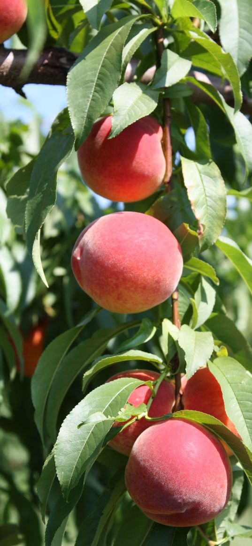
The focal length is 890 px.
Camera-to-narrow pointed leaf at (x=50, y=370) range, in metres?
0.682 m
Camera-to-cluster of peaches at (x=133, y=286) range, in metres?
0.581 m
Camera-to-point at (x=202, y=191) range, in metres?
0.639 m
Camera-to-shaded leaf at (x=95, y=76) range, in metres?
0.593 m
Camera-to-peach at (x=127, y=262) range, in metres?
0.578 m
Camera-to-green leaf at (x=46, y=183) range, in metres?
0.605 m
